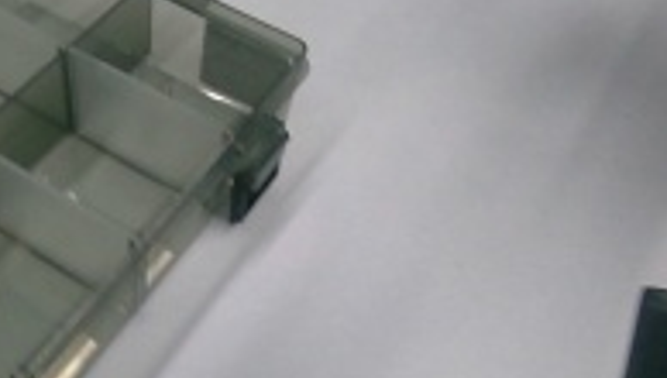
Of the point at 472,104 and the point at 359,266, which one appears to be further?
the point at 472,104

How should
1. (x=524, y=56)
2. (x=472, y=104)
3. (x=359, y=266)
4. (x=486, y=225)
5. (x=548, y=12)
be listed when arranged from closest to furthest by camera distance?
(x=359, y=266), (x=486, y=225), (x=472, y=104), (x=524, y=56), (x=548, y=12)

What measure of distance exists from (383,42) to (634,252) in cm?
12.8

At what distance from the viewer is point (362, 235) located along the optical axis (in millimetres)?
267

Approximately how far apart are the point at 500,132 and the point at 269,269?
0.117 meters

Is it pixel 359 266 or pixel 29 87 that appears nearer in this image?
pixel 29 87

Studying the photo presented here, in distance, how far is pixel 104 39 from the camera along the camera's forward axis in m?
0.253

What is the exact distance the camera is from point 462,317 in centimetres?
25.6

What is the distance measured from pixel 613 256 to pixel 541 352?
0.176 ft

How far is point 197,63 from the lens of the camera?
0.282m

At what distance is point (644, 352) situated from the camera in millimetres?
89

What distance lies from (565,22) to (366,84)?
107mm

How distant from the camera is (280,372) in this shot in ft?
0.744

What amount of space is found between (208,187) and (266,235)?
0.040m

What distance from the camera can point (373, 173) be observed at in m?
0.286

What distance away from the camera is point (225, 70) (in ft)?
0.911

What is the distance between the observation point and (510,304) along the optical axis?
0.865 feet

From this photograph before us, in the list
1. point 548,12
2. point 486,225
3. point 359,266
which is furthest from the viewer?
point 548,12

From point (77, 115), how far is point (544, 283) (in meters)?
0.173

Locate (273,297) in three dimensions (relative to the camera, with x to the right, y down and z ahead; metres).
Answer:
(-0.020, 0.035, 0.242)

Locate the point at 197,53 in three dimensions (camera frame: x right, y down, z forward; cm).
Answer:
(-5.1, -5.0, 27.8)

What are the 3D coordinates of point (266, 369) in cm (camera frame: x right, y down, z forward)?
(-2.1, 5.6, 22.6)
